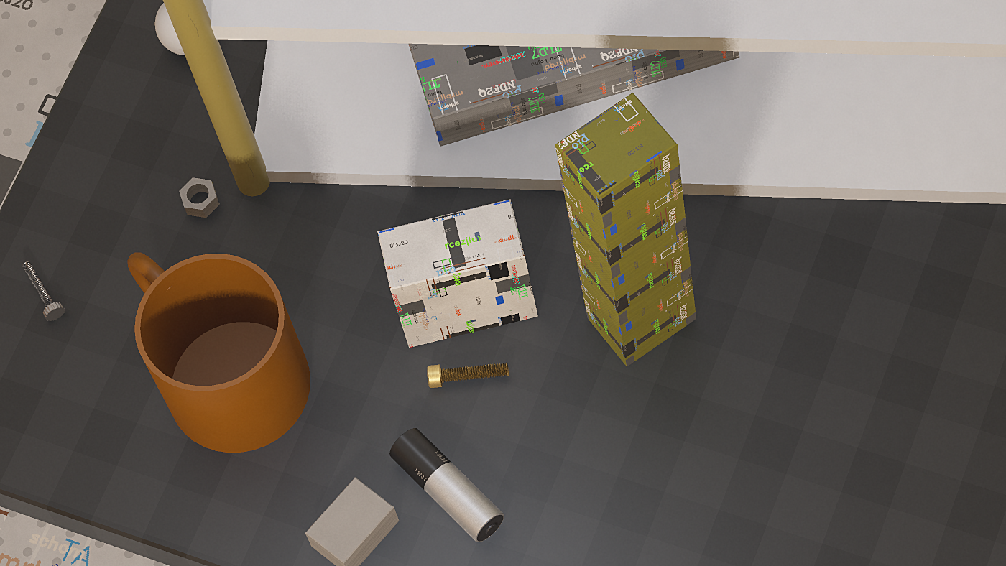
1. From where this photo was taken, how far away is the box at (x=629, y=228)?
1.5 m
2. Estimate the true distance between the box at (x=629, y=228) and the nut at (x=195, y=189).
0.3 m
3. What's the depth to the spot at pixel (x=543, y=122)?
1.7 m
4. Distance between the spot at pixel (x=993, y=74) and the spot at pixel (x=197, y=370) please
0.5 m
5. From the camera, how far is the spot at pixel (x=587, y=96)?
1.7 m
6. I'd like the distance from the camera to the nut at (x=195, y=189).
1.7 m
